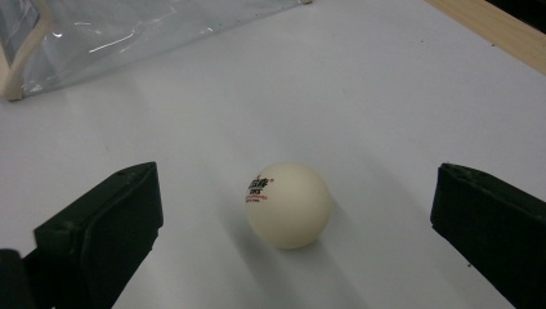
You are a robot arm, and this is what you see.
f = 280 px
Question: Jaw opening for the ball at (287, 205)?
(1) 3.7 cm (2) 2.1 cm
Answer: (1) 3.7 cm

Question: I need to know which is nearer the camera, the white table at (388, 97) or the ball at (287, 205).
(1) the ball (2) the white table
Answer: (1) the ball

